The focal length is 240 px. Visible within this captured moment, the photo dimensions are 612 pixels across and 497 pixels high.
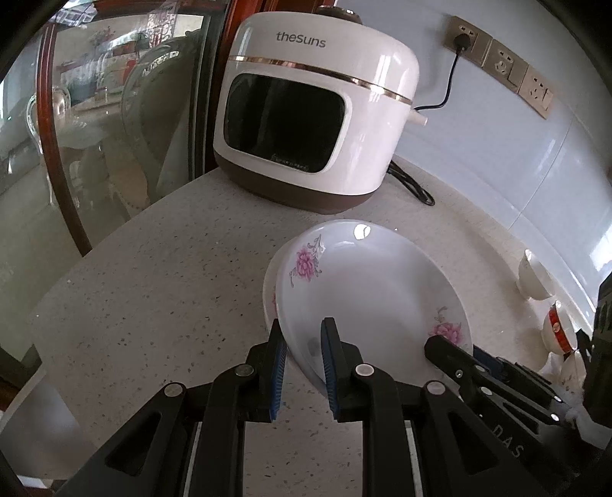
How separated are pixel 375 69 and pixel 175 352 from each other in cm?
26.1

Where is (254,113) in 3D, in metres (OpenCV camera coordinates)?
(-0.042, -0.127, 0.177)

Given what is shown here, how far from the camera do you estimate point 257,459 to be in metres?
0.101

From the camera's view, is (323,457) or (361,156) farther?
(361,156)

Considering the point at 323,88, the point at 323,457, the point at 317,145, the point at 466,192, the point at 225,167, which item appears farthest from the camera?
the point at 466,192

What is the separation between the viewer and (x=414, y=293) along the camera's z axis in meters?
0.144

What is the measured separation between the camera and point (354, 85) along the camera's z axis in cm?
15.2

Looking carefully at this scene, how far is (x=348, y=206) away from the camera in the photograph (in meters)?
0.258

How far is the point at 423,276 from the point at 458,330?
45mm

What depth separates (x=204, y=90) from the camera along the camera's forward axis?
0.349 meters

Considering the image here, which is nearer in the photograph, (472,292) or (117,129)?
(472,292)

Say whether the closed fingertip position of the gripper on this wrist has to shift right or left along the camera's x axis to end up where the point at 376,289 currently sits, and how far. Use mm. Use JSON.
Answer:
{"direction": "right", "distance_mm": 45}

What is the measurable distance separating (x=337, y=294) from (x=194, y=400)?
3.64 inches

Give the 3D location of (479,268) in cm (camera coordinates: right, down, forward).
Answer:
(27.4, 1.3, 29.8)

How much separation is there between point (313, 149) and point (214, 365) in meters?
0.184

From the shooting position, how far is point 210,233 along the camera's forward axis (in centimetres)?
21.1

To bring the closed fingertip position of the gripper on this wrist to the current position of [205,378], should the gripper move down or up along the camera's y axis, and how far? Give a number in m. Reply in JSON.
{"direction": "down", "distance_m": 0.040}

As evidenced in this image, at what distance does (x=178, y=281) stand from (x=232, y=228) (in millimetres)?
77

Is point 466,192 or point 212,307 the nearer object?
point 212,307

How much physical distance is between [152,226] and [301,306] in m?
0.171

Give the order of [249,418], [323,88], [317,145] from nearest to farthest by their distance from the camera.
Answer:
[249,418] → [323,88] → [317,145]

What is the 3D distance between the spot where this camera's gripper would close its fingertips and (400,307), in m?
0.062

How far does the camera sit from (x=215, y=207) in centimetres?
23.4

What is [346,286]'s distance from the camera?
0.448ft

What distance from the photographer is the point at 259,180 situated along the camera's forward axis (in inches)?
8.64

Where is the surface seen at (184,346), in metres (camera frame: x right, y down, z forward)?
(-0.079, 0.058, 0.137)

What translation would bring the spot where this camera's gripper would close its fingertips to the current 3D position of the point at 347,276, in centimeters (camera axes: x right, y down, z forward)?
(2.6, -2.5, 0.9)
